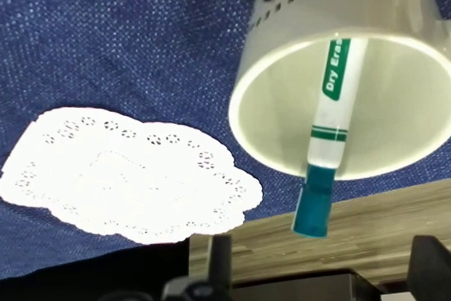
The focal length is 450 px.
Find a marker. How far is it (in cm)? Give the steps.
Location: (347, 49)
Opposite edges: (311, 132), (345, 139)
Apparent span = sqrt((345 - 311)**2 + (139 - 132)**2) = 35 px
Physical span ~ 1.6 cm
Depth = focal length * physical span / apparent span = 450 * 1.6 / 35 = 20.6 cm
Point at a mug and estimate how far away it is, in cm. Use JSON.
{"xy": [413, 94], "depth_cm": 19.6}
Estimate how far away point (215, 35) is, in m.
0.256
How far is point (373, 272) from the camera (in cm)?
271.7
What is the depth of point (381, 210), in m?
2.000
